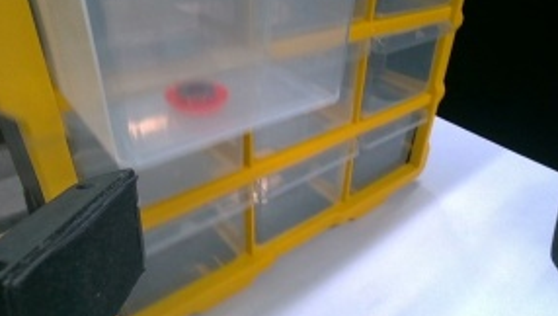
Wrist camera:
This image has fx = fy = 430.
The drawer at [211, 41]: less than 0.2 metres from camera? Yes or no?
yes
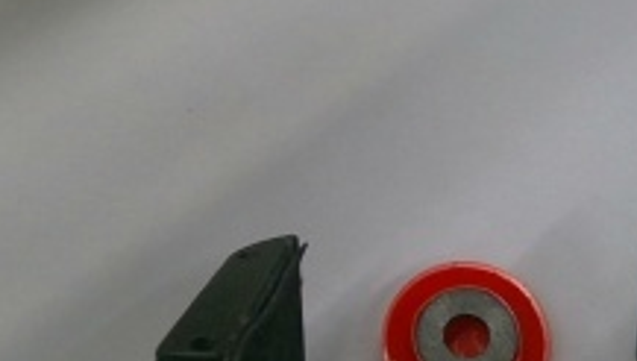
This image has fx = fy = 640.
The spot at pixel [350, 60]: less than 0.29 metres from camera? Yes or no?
yes
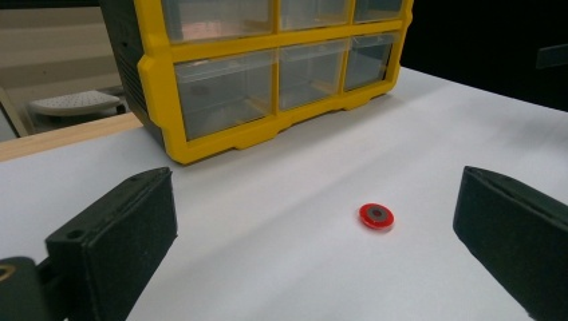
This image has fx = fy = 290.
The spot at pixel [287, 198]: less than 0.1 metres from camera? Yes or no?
no
